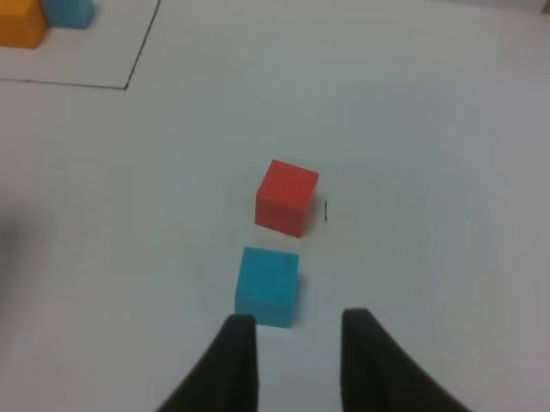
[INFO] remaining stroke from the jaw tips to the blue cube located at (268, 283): 21cm
